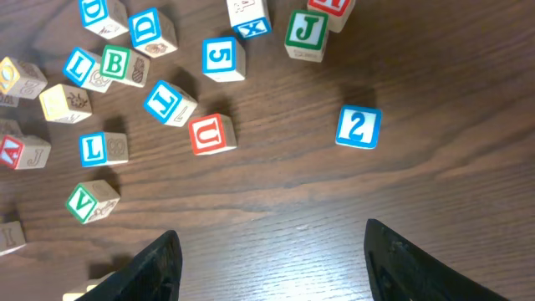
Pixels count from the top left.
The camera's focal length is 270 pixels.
The red-lettered cube at (212,136) is approximately 1.5 inches in width.
The vector from the red-lettered cube at (212,136) to the plain-looking yellow block at (65,104) has a length of 6.4 inches.
In this photo, of the red-lettered cube at (212,136) and the plain-looking yellow block at (65,104), the more distant one is the plain-looking yellow block.
